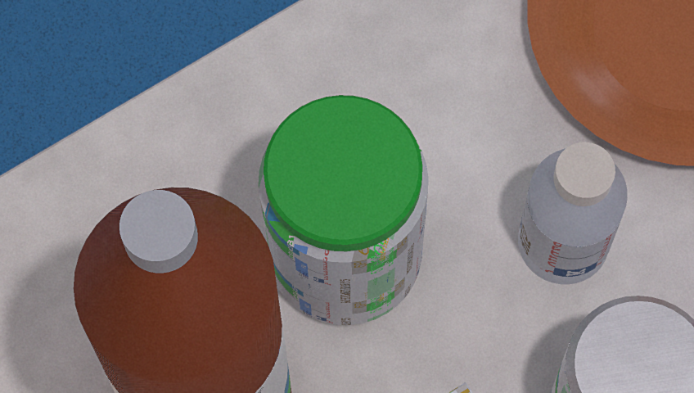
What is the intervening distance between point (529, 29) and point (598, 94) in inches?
2.13

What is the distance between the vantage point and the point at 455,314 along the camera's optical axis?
3.624ft

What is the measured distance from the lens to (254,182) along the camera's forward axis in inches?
44.53

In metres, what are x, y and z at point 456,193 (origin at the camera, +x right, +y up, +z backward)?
(0.062, 0.002, -1.128)

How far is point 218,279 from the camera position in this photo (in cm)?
83.0

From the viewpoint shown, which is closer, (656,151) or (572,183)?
(572,183)

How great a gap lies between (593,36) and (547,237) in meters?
0.16

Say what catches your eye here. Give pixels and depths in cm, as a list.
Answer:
- bottle (182, 297): 82.2 cm

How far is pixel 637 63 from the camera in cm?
114.9

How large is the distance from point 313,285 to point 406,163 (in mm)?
94

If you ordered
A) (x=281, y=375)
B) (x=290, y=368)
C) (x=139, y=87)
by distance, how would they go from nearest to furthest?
(x=281, y=375), (x=290, y=368), (x=139, y=87)

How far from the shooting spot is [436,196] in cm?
112.8

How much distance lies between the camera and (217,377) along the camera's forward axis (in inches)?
34.07

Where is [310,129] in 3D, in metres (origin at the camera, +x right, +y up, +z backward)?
(-0.018, 0.033, -0.990)

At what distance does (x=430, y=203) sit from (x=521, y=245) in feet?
0.19

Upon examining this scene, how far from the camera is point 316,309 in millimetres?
1079

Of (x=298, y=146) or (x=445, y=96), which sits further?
(x=445, y=96)

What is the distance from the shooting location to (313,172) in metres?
0.98
